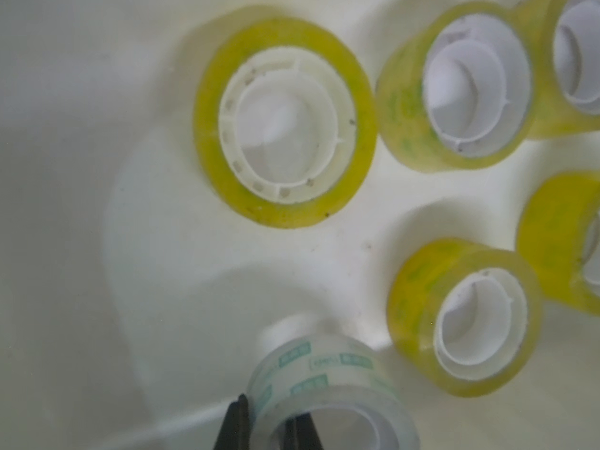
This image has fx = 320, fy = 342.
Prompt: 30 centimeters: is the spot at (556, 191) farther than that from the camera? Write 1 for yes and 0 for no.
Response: 0

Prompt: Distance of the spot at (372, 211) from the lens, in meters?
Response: roughly 0.108 meters

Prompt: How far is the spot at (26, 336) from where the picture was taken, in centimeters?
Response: roughly 8.2 centimeters

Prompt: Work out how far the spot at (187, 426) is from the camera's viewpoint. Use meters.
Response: roughly 0.098 meters

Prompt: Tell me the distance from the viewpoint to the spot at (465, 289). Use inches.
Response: roughly 4.7 inches

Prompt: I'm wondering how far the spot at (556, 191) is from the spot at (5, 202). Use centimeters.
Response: roughly 17.2 centimeters

